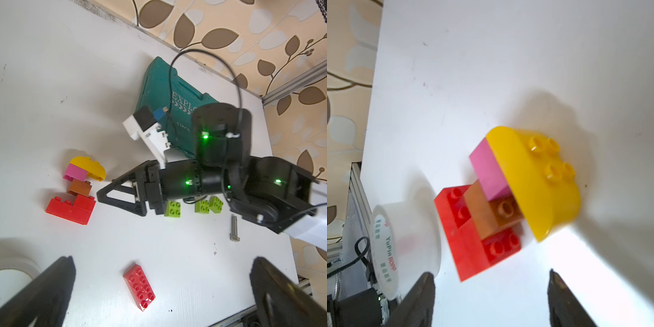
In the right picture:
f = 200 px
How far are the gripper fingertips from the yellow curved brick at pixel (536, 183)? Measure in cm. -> 5.1
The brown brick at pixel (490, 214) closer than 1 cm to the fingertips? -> nope
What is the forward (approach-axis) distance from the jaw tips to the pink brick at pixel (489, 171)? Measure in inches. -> 1.4
